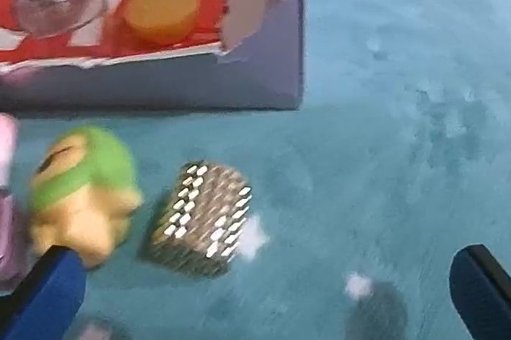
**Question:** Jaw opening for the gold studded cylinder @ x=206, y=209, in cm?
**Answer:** 2.5

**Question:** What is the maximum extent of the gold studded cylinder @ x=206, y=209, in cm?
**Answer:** 3.6

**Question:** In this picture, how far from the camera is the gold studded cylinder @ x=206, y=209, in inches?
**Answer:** 5.1

